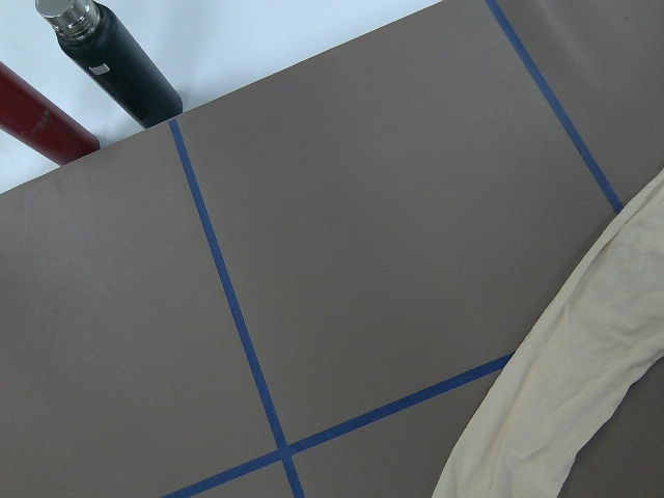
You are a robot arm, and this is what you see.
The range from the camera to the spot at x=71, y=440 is 19.7 in.
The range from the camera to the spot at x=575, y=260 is 18.8 in.
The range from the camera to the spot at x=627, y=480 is 16.8 in.
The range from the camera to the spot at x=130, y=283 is 21.0 in.
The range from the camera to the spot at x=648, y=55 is 20.5 in.
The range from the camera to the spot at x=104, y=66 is 21.8 in.
